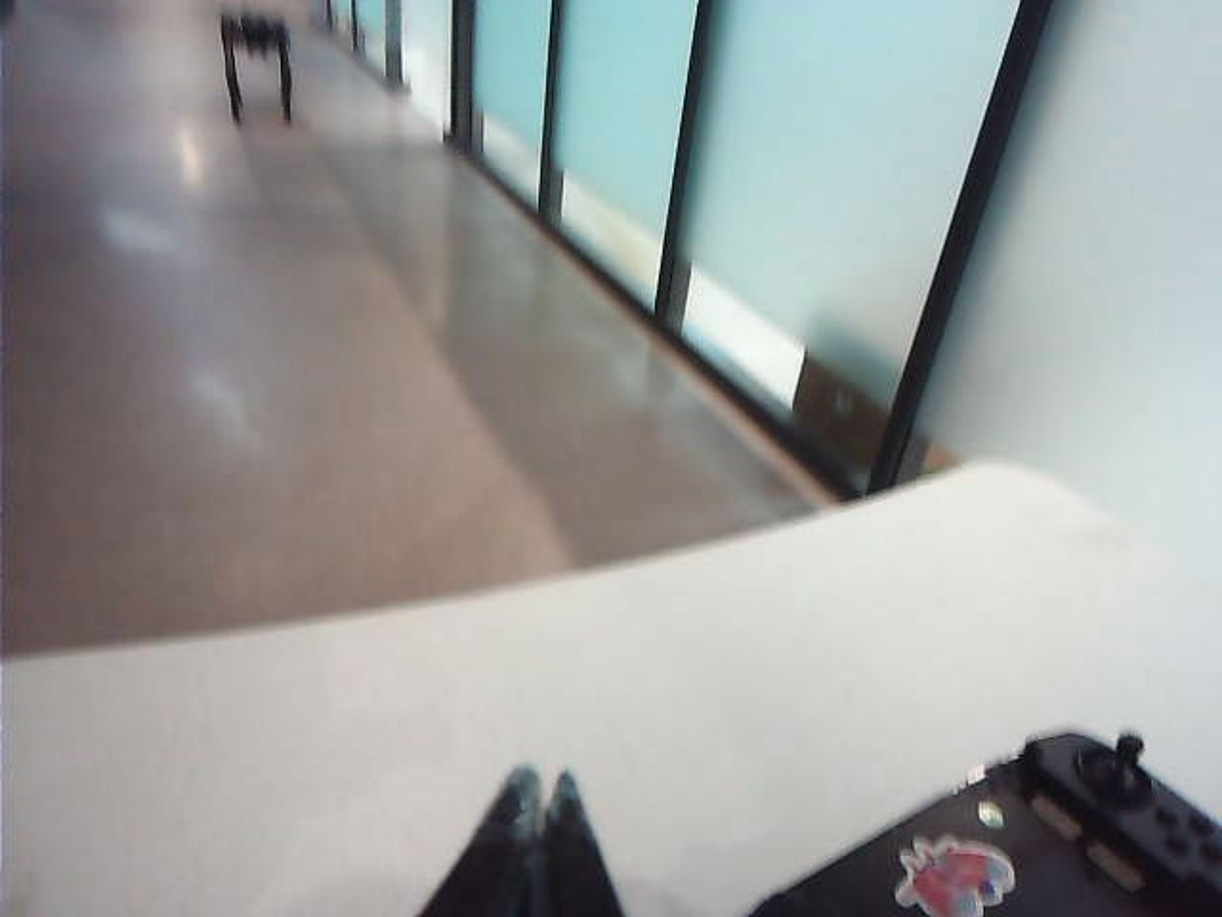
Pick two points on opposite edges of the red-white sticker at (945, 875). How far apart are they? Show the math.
Real size ≈ 4.3 cm
Edge pixels: (905, 875), (1014, 875)
Size in pixels = 1014 − 905 = 109 px
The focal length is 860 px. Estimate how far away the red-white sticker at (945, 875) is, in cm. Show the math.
Depth = focal length × real size ÷ size in pixels = 860 × 4.3 ÷ 109 = 33.9 cm
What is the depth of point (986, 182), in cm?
148.2
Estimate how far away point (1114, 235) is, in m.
1.282
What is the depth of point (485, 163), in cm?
383.4
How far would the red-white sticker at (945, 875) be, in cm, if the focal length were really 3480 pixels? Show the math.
Depth = focal length × real size ÷ size in pixels = 3480 × 4.3 ÷ 109 = 137.3 cm
